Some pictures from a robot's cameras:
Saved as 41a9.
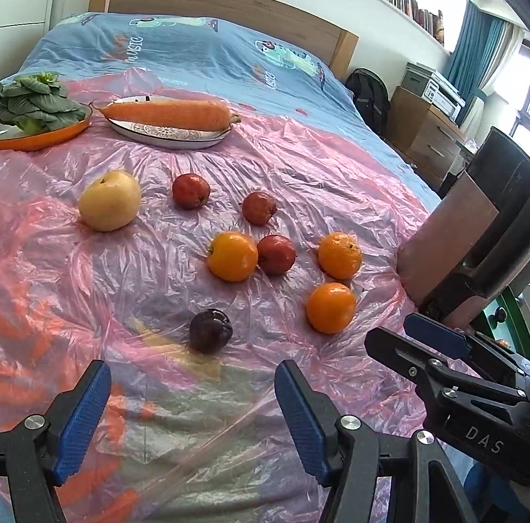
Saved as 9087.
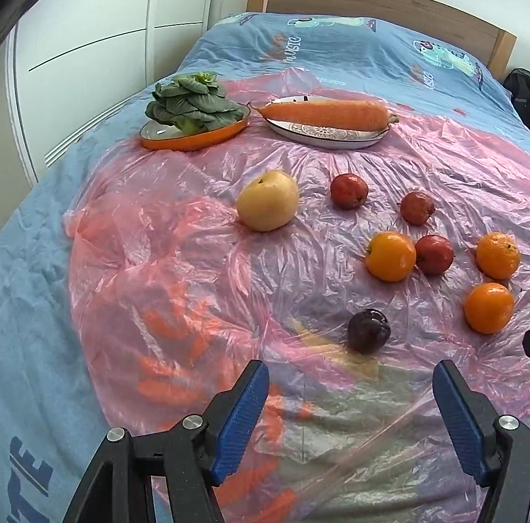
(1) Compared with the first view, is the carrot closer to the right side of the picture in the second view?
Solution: yes
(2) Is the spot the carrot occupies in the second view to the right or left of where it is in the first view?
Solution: right
